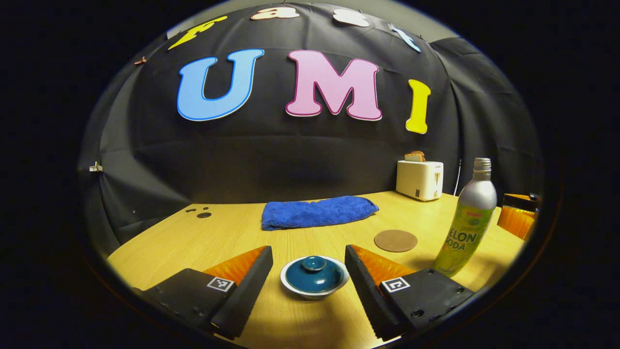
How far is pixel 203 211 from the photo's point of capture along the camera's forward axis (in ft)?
1.479

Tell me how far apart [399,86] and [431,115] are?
26.1cm

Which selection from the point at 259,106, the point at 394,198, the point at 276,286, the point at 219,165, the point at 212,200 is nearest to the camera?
the point at 276,286

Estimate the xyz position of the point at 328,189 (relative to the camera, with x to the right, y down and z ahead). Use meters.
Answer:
(0.072, 0.055, 0.575)

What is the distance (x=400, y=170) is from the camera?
23.56 inches

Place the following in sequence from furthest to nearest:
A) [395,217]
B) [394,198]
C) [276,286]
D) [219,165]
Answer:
[394,198]
[219,165]
[395,217]
[276,286]

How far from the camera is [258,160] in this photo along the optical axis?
1.604 ft

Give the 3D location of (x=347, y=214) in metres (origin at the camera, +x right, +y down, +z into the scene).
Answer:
(0.103, 0.117, 0.402)

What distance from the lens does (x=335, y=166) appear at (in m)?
0.551

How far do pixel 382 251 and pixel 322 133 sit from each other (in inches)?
17.03

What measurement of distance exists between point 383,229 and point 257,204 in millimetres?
441

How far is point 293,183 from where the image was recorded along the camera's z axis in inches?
21.38

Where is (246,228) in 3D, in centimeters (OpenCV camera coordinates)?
(-16.4, 15.5, 35.7)

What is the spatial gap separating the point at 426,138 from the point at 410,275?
80.2cm

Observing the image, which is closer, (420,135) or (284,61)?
(284,61)

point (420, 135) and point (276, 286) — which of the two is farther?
point (420, 135)

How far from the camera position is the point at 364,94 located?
47.9 centimetres

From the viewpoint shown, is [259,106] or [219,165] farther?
[219,165]

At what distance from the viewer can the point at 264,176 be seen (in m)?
0.514

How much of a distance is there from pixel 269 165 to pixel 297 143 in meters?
0.125

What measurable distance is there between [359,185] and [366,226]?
28.0 centimetres

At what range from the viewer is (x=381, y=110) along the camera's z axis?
513mm

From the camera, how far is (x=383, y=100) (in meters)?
0.501
